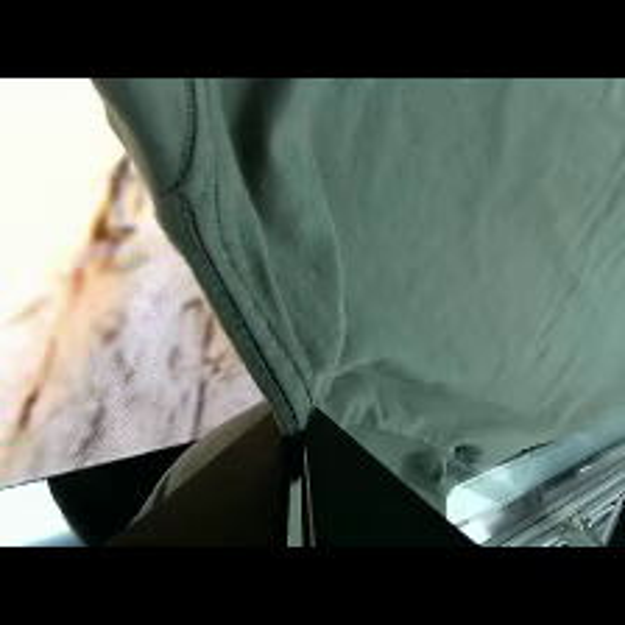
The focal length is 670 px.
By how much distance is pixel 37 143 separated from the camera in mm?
207

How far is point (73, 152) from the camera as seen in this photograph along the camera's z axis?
214 mm

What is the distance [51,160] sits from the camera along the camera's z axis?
8.34 inches

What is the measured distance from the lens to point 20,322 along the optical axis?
0.755 feet

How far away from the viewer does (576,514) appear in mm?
603

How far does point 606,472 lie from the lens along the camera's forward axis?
2.036ft

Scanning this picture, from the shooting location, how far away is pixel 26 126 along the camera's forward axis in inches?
8.01

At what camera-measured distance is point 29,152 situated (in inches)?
8.15
